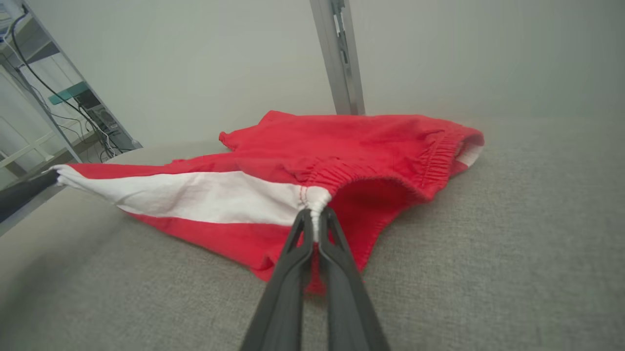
The camera's distance to pixel [423, 57] comes out to 46cm.
From where the picture was taken, pixel [218, 182] is about 17cm away.
Relative to pixel [248, 297], pixel [516, 22] is further back by 22cm.
The distance from pixel [218, 182] to pixel [206, 73] is 65cm.
Comparing pixel [385, 97] with pixel [206, 73], the nearer to the camera is pixel [385, 97].
